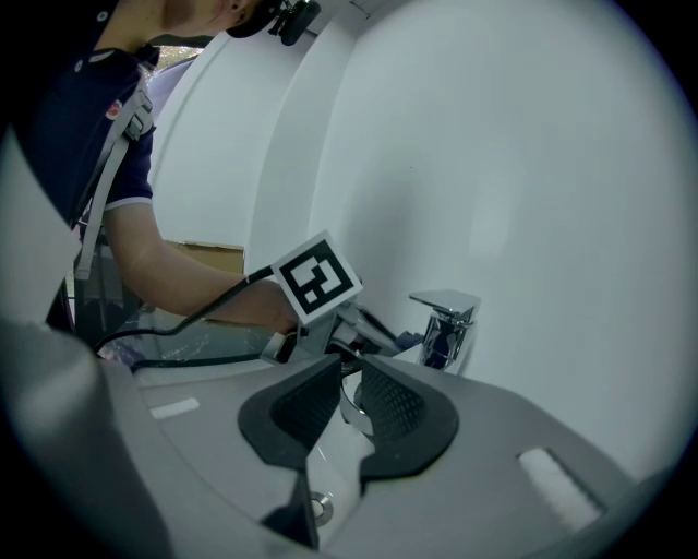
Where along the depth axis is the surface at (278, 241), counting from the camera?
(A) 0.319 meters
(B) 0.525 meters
B
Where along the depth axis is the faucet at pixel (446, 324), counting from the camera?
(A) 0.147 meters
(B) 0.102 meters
A
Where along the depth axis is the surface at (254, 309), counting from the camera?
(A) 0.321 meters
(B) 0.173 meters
B
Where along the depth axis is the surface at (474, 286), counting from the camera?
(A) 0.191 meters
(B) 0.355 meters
A
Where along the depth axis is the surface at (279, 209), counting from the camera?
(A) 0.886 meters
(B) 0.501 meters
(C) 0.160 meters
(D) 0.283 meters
B
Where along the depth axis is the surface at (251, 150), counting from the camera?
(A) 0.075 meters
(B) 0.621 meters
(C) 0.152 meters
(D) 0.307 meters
B
